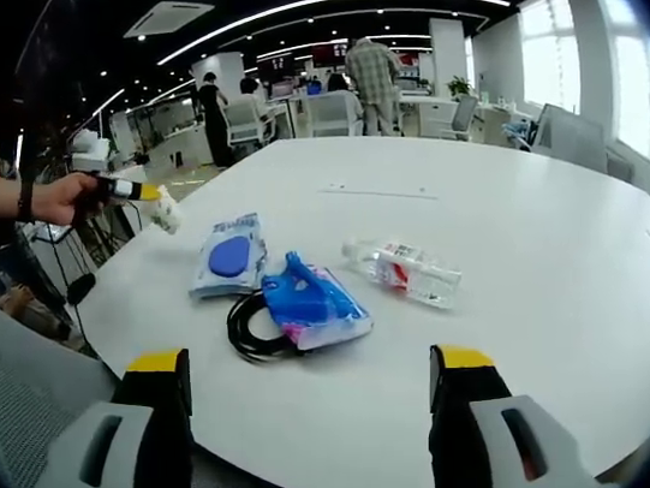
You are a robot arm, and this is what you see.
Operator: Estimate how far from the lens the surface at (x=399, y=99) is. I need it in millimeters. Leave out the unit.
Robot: 2362
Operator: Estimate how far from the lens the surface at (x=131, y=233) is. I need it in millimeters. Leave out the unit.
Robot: 773
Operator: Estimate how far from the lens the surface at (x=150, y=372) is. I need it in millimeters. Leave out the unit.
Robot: 74
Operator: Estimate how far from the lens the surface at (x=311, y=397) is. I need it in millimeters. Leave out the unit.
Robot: 220
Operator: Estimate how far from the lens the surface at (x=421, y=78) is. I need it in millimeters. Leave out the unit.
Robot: 4670
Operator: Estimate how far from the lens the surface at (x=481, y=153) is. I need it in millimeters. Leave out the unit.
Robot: 791
